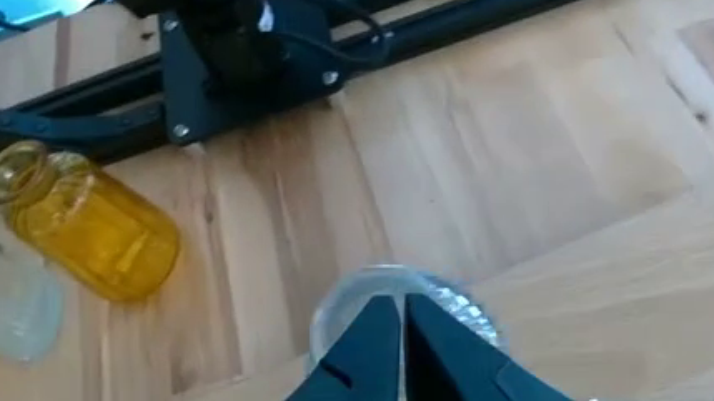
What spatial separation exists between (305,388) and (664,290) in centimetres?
21.6

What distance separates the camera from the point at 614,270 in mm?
240

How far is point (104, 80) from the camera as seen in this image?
423mm

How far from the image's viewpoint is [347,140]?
14.21 inches

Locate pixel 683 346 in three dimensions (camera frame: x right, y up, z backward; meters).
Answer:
(0.133, -0.060, -0.220)

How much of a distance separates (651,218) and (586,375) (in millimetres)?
79

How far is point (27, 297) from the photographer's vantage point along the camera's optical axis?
0.324m

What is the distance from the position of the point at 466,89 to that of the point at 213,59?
6.48 inches

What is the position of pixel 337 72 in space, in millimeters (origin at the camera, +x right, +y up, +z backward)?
(-13, 84, -361)

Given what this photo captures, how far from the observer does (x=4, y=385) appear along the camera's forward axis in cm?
32.6

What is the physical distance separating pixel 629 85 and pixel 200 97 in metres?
0.277

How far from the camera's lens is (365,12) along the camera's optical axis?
0.395 m

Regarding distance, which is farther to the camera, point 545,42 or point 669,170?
point 545,42

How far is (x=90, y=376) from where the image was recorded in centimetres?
31.6

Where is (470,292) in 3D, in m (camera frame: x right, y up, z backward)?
(0.052, -0.042, -0.249)

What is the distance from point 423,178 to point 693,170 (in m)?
0.149

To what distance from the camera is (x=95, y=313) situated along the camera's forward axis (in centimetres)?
33.7

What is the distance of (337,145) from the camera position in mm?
361

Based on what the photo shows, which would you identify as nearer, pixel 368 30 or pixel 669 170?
pixel 669 170

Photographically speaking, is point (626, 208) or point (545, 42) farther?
point (545, 42)

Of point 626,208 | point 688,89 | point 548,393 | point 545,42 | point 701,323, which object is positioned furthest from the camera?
point 545,42

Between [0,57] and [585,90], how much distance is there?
0.491m

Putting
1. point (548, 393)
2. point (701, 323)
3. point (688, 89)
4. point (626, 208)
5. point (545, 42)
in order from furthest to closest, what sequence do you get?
1. point (545, 42)
2. point (688, 89)
3. point (626, 208)
4. point (701, 323)
5. point (548, 393)
